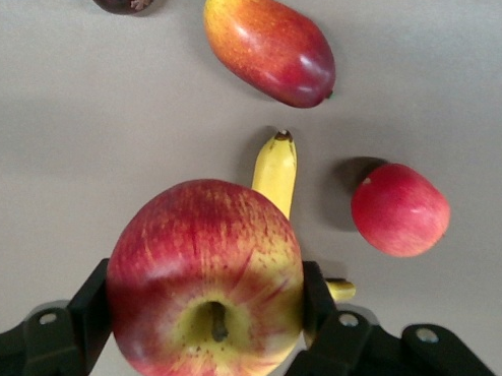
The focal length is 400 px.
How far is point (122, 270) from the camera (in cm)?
13.0
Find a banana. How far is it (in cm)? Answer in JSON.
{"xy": [274, 173], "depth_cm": 33.7}
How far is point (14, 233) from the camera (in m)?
0.388
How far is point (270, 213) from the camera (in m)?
0.143
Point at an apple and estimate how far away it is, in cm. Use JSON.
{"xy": [204, 271], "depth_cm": 12.5}
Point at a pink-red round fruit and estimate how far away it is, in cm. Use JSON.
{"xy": [400, 213], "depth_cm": 31.4}
